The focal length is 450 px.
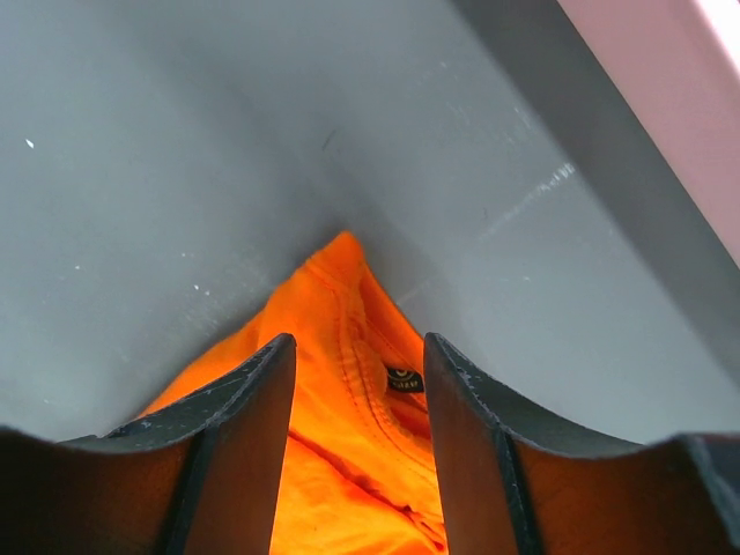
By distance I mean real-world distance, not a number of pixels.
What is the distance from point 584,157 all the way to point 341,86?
0.297ft

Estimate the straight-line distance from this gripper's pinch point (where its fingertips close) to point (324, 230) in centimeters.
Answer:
5.3

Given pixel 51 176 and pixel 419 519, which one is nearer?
pixel 51 176

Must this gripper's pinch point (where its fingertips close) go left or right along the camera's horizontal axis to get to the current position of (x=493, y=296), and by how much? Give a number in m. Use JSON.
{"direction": "right", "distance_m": 0.054}

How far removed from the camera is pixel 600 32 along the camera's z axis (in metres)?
0.136

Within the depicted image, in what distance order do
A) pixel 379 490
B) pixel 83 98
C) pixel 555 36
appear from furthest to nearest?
pixel 379 490, pixel 83 98, pixel 555 36

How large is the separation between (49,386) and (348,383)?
0.163 m

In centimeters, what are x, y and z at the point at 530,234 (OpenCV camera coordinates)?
(6.1, -1.8, 17.3)

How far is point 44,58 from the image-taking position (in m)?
0.165

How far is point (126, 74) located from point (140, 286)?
8.5cm

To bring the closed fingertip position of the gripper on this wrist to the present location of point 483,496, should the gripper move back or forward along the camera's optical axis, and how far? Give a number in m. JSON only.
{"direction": "back", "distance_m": 0.073}

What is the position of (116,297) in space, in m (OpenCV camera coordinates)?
(-0.113, 0.007, 0.200)

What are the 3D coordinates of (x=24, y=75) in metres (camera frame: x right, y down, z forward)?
(-0.129, -0.077, 0.168)

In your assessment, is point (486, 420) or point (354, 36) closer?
point (486, 420)

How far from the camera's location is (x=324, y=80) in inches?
6.29

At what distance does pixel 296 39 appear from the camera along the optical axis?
15.6cm

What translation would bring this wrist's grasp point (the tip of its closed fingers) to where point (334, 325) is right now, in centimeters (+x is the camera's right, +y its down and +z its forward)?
(-0.9, -0.4, 1.4)

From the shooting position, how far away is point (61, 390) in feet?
0.727

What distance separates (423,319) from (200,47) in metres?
0.133

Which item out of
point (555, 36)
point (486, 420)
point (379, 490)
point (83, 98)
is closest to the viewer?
point (486, 420)

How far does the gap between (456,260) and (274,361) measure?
9.1 centimetres

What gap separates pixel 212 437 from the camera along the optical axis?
70 mm

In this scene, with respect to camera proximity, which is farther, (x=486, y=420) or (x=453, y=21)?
(x=453, y=21)

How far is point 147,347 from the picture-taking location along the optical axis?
208 mm

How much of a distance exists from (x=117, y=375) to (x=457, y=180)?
180 millimetres

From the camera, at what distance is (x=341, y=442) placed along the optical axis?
179mm

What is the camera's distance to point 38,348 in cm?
21.3
